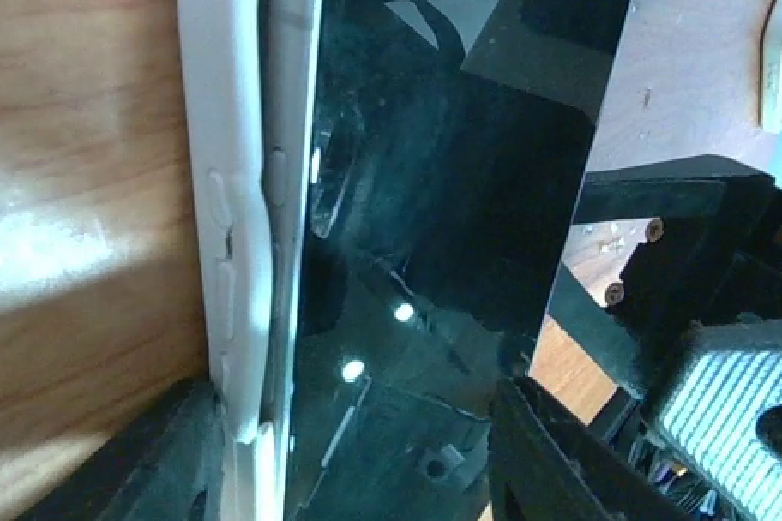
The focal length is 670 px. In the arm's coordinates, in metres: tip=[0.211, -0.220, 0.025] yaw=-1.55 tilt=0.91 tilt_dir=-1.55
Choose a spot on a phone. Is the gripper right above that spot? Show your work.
Phone: pixel (448, 0)
Going straight down, the gripper lands at: (353, 417)
Gap right in the image ≈ 0.013 m
Gap up in the image ≈ 0.057 m
Image right, in the arm's axes = (cos(yaw), sin(yaw)) = (cos(-1.55), sin(-1.55)) = (0.021, -1.000)
Image up, in the arm's axes = (-sin(yaw), cos(yaw)) = (1.000, 0.021)
Move = gap right × image right + gap up × image up = 0.013 × (0.021, -1.000) + 0.057 × (1.000, 0.021) = (0.057, -0.012) m
Target = tip + move = (0.211, -0.220) + (0.057, -0.012) = (0.268, -0.232) m
Distance to move = √(0.057² + (-0.012)²) = 0.058 m
Lined up (within 0.02 m)? 0.058 ≥ 0.02, so no
